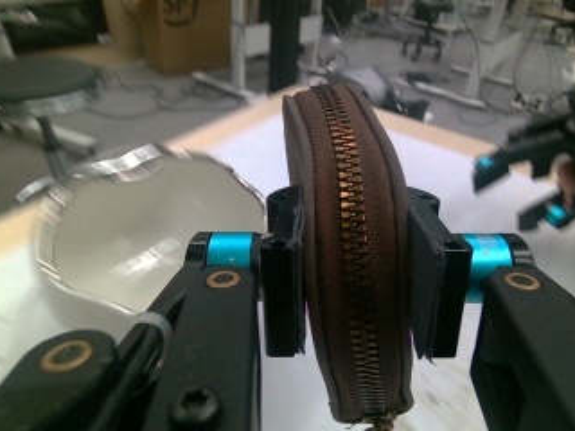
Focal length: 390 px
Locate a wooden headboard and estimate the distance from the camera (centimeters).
No wooden headboard in this image.
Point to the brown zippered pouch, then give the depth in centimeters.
(347, 250), 8.8 centimetres
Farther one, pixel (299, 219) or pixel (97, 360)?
pixel (299, 219)
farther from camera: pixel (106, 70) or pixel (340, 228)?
pixel (106, 70)
